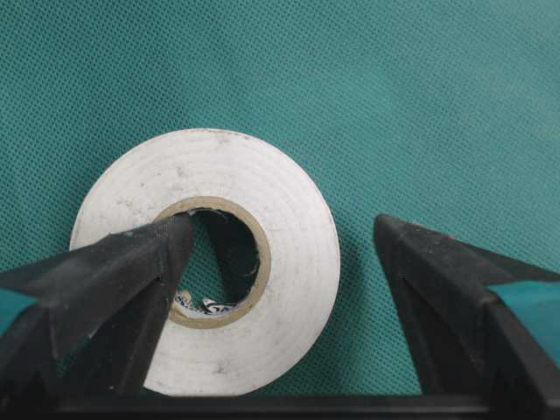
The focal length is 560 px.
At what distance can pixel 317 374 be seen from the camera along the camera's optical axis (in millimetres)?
169

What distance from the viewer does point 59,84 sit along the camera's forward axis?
0.547ft

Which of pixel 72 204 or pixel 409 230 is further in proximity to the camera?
pixel 72 204

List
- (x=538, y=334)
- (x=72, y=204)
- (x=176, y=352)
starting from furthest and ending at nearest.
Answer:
(x=72, y=204) → (x=176, y=352) → (x=538, y=334)

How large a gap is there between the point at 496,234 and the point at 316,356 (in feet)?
0.218

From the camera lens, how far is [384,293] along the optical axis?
0.555 ft

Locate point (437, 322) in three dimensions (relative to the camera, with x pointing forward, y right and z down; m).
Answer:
(0.133, 0.040, 0.028)

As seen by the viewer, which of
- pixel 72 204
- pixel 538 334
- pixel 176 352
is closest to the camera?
pixel 538 334

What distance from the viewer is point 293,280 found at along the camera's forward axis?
13.9 cm

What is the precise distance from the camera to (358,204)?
0.169 metres

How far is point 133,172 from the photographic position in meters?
0.138

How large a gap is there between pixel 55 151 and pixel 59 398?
9.3cm

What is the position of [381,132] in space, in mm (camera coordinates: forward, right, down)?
(169, 33, -22)

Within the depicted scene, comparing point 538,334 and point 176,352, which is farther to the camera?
point 176,352

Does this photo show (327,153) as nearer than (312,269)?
No

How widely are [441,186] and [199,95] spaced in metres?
0.079

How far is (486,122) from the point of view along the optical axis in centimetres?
17.0

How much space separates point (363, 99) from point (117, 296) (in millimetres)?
95

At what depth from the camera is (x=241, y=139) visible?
13.8 centimetres

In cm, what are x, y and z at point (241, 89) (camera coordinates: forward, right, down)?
(16.8, -0.9, -3.5)

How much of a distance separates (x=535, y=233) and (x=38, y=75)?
0.518 ft

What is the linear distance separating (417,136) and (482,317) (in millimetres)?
83

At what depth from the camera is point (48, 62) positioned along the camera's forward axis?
0.547 ft
